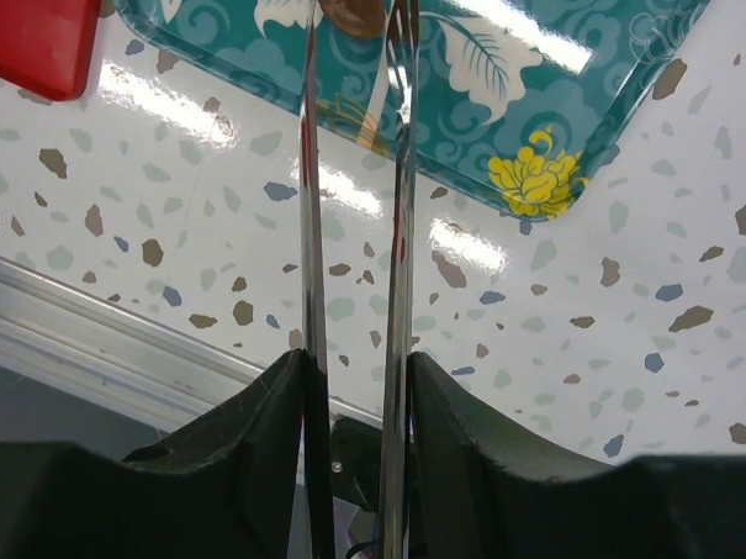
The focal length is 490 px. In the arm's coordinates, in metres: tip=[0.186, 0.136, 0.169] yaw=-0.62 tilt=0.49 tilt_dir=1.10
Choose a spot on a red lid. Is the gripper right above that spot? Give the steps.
Red lid: pixel (35, 43)
Where the gripper would land: (380, 231)
Gap right in the image ≈ -0.193 m
Gap up in the image ≈ 0.105 m
Image right, in the arm's axes = (cos(yaw), sin(yaw)) = (cos(-0.62), sin(-0.62)) = (0.814, -0.581)
Image up, in the arm's axes = (-sin(yaw), cos(yaw)) = (0.581, 0.814)
Move = gap right × image right + gap up × image up = -0.193 × (0.814, -0.581) + 0.105 × (0.581, 0.814) = (-0.096, 0.198) m
Target = tip + move = (0.186, 0.136) + (-0.096, 0.198) = (0.090, 0.334) m
Distance to move = √((-0.096)² + 0.198²) = 0.220 m
Lined up (within 0.02 m)? 0.220 ≥ 0.02, so no
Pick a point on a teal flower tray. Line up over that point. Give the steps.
Teal flower tray: pixel (533, 85)
Where the gripper would land: (380, 231)
Gap right in the image ≈ 0.080 m
Gap up in the image ≈ 0.083 m
Image right, in the arm's axes = (cos(yaw), sin(yaw)) = (cos(-0.62), sin(-0.62)) = (0.814, -0.581)
Image up, in the arm's axes = (-sin(yaw), cos(yaw)) = (0.581, 0.814)
Move = gap right × image right + gap up × image up = 0.080 × (0.814, -0.581) + 0.083 × (0.581, 0.814) = (0.113, 0.021) m
Target = tip + move = (0.186, 0.136) + (0.113, 0.021) = (0.299, 0.157) m
Distance to move = √(0.113² + 0.021²) = 0.115 m
Lined up already (within 0.02 m)? 0.115 ≥ 0.02, so no
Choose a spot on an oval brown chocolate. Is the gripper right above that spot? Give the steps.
Oval brown chocolate: pixel (360, 19)
Where the gripper would land: (380, 231)
Gap right in the image ≈ -0.009 m
Gap up in the image ≈ 0.111 m
Image right, in the arm's axes = (cos(yaw), sin(yaw)) = (cos(-0.62), sin(-0.62)) = (0.814, -0.581)
Image up, in the arm's axes = (-sin(yaw), cos(yaw)) = (0.581, 0.814)
Move = gap right × image right + gap up × image up = -0.009 × (0.814, -0.581) + 0.111 × (0.581, 0.814) = (0.057, 0.096) m
Target = tip + move = (0.186, 0.136) + (0.057, 0.096) = (0.243, 0.232) m
Distance to move = √(0.057² + 0.096²) = 0.112 m
Lined up (within 0.02 m)? 0.112 ≥ 0.02, so no
